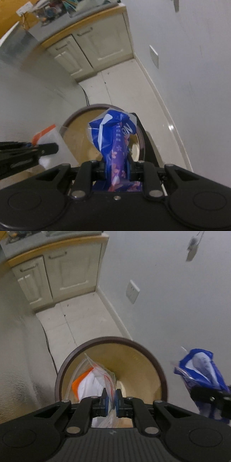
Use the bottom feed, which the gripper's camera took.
**From the camera's viewpoint, is the grey wall located at [183, 302] closer in than the tiled floor located at [81, 319]? Reply YES or NO.**
YES

**Any idea how far the socket plate located at [132, 291] is from the grey wall located at [183, 302]? Report lengths in inches.**
about 12.0 in

**So how far away from us is the round bin located at [141, 365] in this picture? Report lengths in inches.**
about 13.5 in

